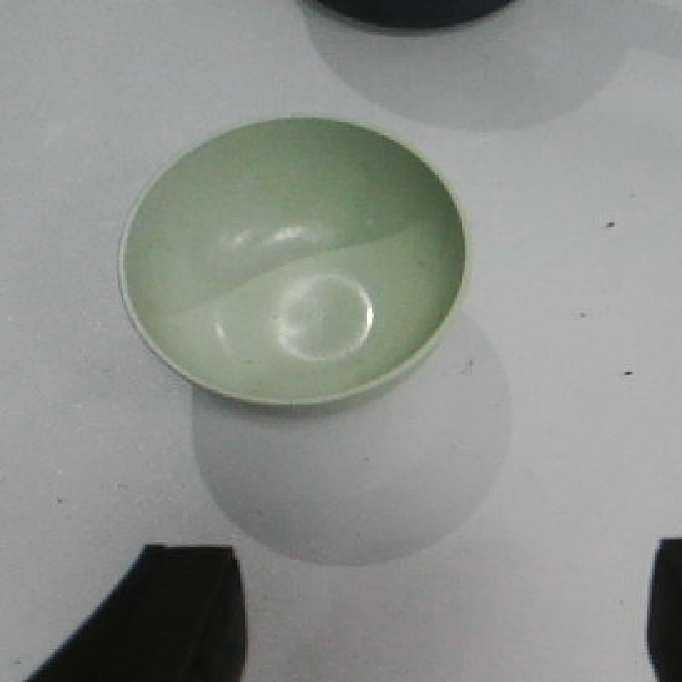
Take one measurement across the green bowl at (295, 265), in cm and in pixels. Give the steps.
Physical span ≈ 13.5 cm
Edges: (120, 263), (466, 263)
Span in pixels = 466 − 120 = 346 px
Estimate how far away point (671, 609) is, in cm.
10.0
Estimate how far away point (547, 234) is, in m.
0.397
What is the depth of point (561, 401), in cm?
35.9
